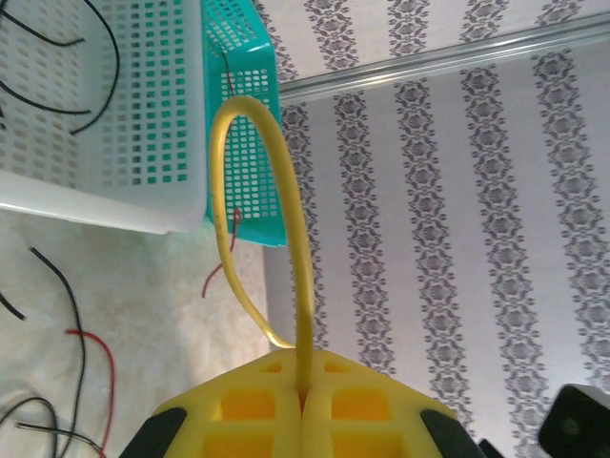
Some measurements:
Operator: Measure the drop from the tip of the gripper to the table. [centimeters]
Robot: 24.3
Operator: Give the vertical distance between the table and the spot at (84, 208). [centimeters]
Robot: 10.5
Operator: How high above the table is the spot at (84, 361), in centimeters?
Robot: 0.0
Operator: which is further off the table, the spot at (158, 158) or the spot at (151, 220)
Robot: spot at (151, 220)
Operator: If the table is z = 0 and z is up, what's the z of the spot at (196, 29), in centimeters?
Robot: 10.7
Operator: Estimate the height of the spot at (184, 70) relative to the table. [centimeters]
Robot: 9.6
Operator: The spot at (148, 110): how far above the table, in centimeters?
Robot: 6.2
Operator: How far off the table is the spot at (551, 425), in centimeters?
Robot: 34.0
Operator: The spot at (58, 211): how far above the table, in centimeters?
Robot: 10.3
